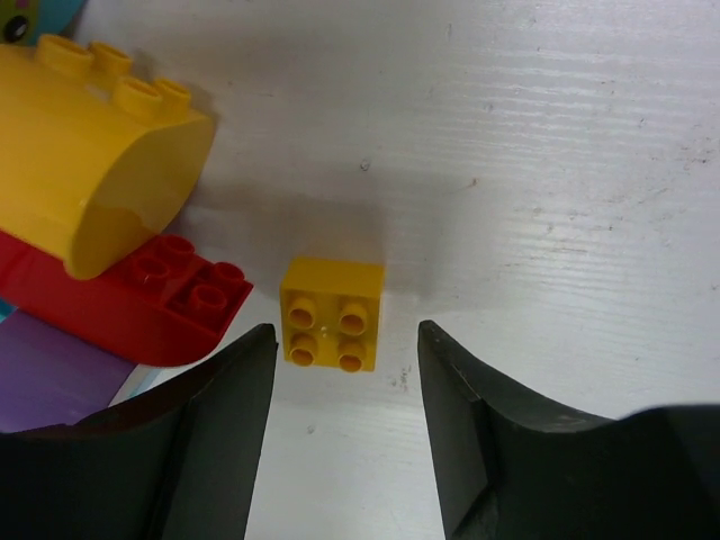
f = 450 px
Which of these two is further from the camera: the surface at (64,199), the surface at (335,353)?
My answer is the surface at (335,353).
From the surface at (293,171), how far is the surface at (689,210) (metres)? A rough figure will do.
Around 0.12 m.
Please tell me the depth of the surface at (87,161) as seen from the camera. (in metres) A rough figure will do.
0.08 m, roughly.
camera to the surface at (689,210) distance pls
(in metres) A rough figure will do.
0.13 m.
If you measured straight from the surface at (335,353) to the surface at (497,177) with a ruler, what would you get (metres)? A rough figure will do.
Just about 0.08 m.
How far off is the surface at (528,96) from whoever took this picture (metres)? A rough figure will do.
It's about 0.12 m away.
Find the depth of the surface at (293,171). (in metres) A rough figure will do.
0.14 m or so.
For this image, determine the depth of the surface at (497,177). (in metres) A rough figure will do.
Roughly 0.13 m from the viewpoint.
